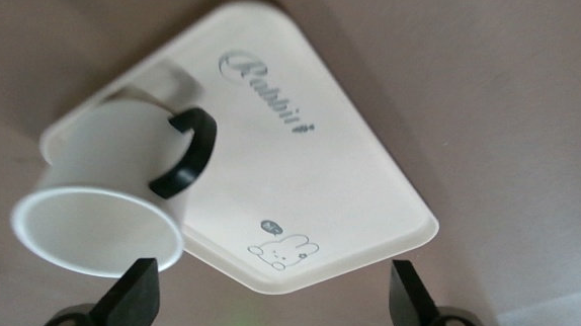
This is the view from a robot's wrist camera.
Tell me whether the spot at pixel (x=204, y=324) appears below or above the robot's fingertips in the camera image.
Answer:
The spot at pixel (x=204, y=324) appears below the robot's fingertips in the camera image.
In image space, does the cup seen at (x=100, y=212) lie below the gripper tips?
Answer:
No.
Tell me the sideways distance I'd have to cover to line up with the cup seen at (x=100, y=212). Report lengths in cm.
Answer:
Estimate: 13.0 cm to the left.
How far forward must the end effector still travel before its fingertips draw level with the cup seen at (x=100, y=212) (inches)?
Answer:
4.4 in from the fingertips.
